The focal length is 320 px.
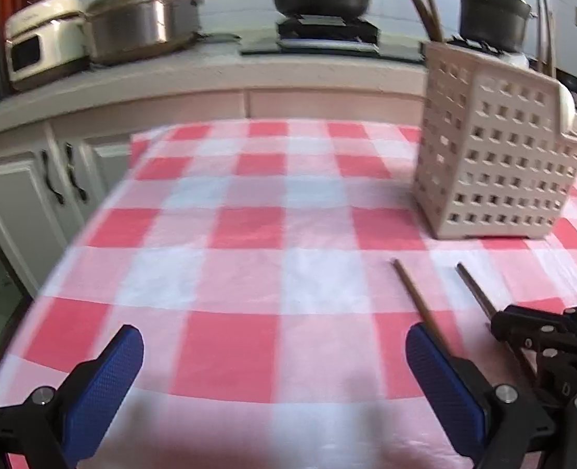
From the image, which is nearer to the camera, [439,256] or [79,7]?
[439,256]

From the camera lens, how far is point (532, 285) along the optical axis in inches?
7.88

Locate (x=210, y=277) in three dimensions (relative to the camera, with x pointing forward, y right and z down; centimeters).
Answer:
(21.4, -5.3, 2.9)

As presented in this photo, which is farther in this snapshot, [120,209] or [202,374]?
[120,209]

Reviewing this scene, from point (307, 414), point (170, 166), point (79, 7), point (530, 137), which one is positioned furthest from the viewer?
point (79, 7)

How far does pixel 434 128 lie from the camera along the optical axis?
0.234 metres

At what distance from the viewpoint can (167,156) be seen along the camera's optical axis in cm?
37.7

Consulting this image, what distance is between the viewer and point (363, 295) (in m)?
0.201

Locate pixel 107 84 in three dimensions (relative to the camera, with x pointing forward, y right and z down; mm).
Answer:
(410, -283, -239)

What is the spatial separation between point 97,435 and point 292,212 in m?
0.230

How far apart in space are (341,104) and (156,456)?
477 mm

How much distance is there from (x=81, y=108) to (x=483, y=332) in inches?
23.78

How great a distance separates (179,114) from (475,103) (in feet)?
1.408

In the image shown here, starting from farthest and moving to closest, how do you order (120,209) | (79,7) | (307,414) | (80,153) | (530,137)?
(79,7) → (80,153) → (120,209) → (530,137) → (307,414)

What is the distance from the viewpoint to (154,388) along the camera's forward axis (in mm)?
147

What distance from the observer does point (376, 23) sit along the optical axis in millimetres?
840

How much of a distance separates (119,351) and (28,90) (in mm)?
908

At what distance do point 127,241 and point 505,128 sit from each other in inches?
12.02

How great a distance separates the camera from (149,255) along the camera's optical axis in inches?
9.06

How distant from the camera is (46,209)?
0.571 metres

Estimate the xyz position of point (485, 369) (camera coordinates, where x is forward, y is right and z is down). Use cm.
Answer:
(15.1, 11.7, 7.8)

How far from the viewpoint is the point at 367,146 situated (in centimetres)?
39.4
